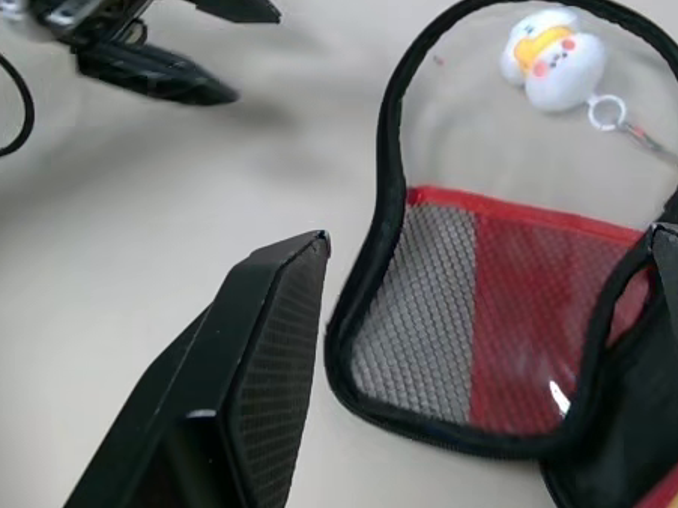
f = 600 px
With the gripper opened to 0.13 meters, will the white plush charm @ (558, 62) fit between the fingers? Yes.
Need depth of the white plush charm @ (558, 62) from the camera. 342 millimeters.
